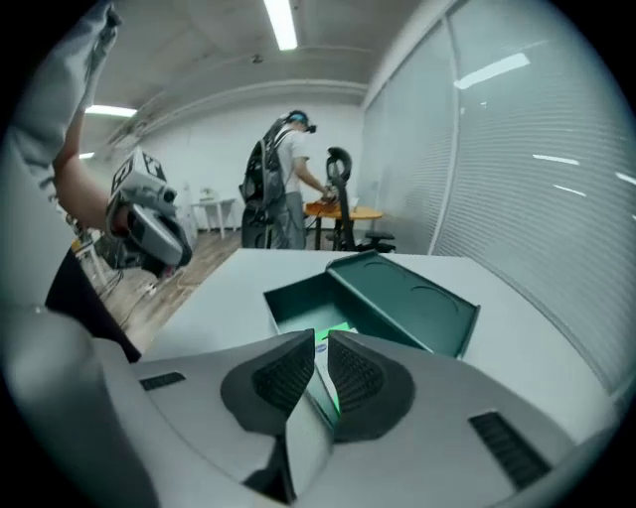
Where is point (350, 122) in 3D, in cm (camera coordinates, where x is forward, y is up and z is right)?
(247.3, 277.4, 65.0)

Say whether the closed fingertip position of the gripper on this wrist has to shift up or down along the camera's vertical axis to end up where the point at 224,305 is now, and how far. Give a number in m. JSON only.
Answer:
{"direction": "down", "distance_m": 0.050}

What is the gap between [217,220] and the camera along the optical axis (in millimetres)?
3286

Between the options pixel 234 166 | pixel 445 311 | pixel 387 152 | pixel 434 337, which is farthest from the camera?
pixel 234 166

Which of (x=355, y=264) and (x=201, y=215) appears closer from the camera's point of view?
(x=355, y=264)

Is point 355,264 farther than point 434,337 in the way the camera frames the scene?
Yes

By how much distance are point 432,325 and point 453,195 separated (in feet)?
3.027

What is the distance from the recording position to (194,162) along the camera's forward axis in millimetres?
2774

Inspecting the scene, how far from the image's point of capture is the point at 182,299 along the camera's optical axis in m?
1.284

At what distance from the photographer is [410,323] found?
6.57 inches

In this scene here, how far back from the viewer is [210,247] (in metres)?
2.513

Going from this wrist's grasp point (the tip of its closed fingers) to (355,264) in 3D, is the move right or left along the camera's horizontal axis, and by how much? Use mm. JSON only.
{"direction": "right", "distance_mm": 82}

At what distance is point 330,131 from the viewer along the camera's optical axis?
2.604 metres

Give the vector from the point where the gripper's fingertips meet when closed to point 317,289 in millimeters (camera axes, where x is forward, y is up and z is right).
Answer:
(173, -11, 4)

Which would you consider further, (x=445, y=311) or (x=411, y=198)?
(x=411, y=198)

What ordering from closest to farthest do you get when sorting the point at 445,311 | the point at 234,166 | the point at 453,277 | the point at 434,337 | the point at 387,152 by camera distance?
1. the point at 434,337
2. the point at 445,311
3. the point at 453,277
4. the point at 387,152
5. the point at 234,166

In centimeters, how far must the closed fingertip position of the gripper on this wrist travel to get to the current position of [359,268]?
20.4

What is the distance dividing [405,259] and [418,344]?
16.57 inches

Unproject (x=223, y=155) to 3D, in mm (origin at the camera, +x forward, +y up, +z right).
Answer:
(2757, 2350, -2236)

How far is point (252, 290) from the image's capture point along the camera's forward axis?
32.2 cm

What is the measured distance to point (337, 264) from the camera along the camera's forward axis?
28.9 cm

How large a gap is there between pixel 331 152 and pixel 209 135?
4013 millimetres

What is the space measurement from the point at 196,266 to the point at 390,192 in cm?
282.6

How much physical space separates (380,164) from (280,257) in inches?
80.88

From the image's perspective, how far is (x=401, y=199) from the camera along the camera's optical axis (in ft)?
4.266

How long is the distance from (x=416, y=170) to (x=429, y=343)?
138.5 centimetres

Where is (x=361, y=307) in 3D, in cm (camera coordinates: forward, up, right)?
(22.0, -7.9, 6.5)
